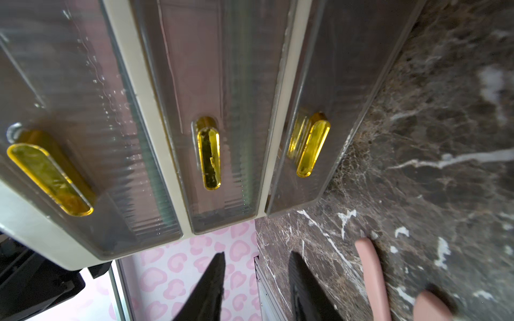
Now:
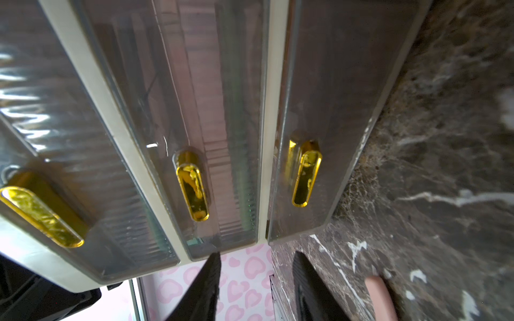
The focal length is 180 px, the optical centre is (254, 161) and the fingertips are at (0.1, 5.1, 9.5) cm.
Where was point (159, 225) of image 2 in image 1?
[168, 195]
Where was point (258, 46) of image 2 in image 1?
[285, 13]
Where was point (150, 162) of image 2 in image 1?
[170, 126]
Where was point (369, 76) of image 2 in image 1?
[372, 54]
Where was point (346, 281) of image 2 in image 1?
[334, 248]
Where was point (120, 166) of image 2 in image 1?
[136, 128]
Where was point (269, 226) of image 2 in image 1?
[269, 200]
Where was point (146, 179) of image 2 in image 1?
[162, 144]
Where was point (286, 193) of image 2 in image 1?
[290, 165]
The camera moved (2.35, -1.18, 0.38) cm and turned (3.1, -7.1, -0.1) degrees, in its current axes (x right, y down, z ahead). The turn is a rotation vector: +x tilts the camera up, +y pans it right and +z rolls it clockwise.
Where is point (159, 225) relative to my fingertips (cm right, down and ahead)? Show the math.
Same point in image 1: (168, 195)
Lens distortion: small
With the camera's turn undone = (168, 195) rotated by (-3.1, 7.1, 0.1) degrees = (193, 203)
Parallax in x = 193 - 159 = 34 px
Pixels from centre = 193 - 254 = -61 px
Depth = (focal length * move right - pixels from centre * move ahead) / parallax = (180 * 2.35 - (-61) * 0.38) / 34 = (423 - (-23.18)) / 34 = 446.18 / 34 = 13.1 cm
Right of the camera ≈ -6.9 cm
Down from the camera ≈ 4.3 cm
Offset = (right, down, depth) - fingertips = (-6.9, 4.3, 13.1) - (0.1, 5.1, 9.5) = (-7.0, -0.8, 3.6) cm
Between the fingers? no
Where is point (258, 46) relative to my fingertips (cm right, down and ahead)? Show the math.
Same point in image 1: (285, 13)
Lens distortion: small
With the camera's turn undone = (285, 13) rotated by (-3.1, 7.1, 0.1) degrees = (307, 25)
Parallax in x = 307 - 258 = 49 px
Pixels from centre = 307 - 254 = 53 px
Depth = (focal length * move right - pixels from centre * move ahead) / parallax = (180 * 2.35 - 53 * 0.38) / 49 = (423 - 20.14) / 49 = 402.86 / 49 = 8.2 cm
Right of the camera ≈ 0.2 cm
Down from the camera ≈ -4.9 cm
Offset = (right, down, depth) - fingertips = (0.2, -4.9, 8.2) - (0.1, 5.1, 9.5) = (0.1, -10.0, -1.3) cm
Between the fingers? no
